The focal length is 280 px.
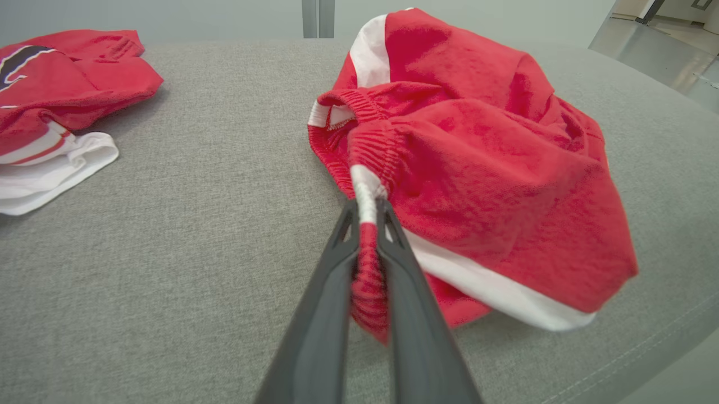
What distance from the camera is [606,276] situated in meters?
0.117

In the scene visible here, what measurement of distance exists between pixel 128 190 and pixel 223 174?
0.058 m

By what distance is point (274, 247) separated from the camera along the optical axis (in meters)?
0.160

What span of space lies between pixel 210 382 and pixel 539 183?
0.170m

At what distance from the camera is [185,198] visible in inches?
6.78

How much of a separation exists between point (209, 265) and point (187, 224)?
31 millimetres

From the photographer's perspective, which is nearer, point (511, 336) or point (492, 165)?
point (492, 165)

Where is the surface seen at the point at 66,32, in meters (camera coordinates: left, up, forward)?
(0.344, 0.189, 0.298)

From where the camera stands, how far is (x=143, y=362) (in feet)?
0.397

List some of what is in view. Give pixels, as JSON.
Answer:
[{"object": "elastic waistband", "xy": [365, 191]}]

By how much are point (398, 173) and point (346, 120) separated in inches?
3.60

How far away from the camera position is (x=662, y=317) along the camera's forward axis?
167 mm

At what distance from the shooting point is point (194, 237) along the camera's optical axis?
157 millimetres

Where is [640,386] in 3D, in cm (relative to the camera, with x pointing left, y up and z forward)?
(-16.1, -11.1, 14.5)

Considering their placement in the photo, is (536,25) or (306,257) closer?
(306,257)

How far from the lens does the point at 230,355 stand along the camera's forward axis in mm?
128

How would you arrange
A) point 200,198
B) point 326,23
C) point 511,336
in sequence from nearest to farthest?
point 511,336 → point 200,198 → point 326,23

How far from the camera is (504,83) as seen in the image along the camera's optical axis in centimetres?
19.1
